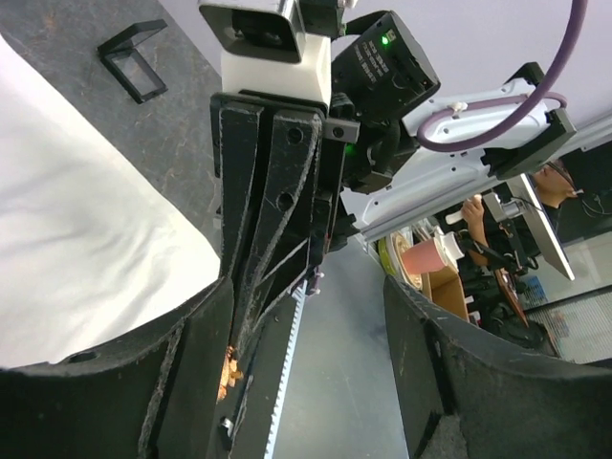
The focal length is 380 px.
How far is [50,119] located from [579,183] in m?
1.065

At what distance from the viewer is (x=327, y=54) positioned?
18.8 cm

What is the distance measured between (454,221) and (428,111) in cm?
127.0

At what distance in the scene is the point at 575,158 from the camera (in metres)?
0.901

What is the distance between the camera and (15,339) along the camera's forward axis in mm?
280

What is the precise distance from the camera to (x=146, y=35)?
1.600 feet

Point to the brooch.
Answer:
(229,368)

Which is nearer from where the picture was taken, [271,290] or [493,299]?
[271,290]

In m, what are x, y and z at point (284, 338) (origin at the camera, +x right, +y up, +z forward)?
(-0.039, -0.154, 0.538)

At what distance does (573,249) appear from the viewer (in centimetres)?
418.6

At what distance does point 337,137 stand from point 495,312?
13.984 feet

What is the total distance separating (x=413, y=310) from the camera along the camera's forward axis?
100 mm

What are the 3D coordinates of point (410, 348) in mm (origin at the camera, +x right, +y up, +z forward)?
(25, -30, 94)

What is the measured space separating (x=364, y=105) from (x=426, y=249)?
2.538 feet

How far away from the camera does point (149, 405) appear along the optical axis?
6.4 centimetres

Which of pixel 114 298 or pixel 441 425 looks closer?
pixel 441 425

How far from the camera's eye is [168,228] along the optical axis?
44.7 centimetres

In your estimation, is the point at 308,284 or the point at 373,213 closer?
the point at 373,213
